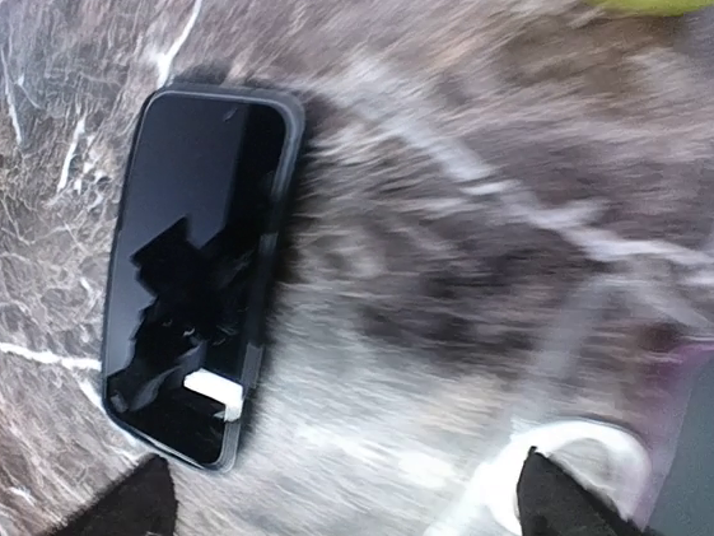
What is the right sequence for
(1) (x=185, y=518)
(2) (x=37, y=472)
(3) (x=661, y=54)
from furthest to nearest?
1. (2) (x=37, y=472)
2. (1) (x=185, y=518)
3. (3) (x=661, y=54)

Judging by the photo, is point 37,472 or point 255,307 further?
point 37,472

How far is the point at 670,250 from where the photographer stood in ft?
0.420

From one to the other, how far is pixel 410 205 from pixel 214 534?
0.174 m

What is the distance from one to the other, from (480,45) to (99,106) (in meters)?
0.174

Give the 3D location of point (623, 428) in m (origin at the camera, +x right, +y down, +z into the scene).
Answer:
(0.099, 0.059, 0.134)

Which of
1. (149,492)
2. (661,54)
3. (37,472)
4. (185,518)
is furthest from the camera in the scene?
(37,472)

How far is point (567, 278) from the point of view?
0.137 m

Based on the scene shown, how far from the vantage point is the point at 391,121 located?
0.485 feet

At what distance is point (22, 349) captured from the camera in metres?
0.200

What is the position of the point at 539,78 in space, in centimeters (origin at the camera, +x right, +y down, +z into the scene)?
(6.5, -6.6, 13.5)

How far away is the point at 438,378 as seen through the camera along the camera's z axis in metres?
0.149

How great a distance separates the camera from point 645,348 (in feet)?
0.432

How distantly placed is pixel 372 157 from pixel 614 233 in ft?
0.293

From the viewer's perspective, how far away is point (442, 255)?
14.7 cm

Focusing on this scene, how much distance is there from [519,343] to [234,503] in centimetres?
13.9

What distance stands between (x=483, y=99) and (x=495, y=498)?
0.481 ft

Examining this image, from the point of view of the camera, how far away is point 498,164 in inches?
5.53

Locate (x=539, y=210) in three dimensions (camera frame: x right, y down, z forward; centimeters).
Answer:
(6.2, -1.9, 13.8)

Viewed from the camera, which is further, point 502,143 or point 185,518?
point 185,518

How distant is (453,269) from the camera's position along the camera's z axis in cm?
14.6

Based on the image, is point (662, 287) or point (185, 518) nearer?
point (662, 287)

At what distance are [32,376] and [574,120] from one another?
294 millimetres
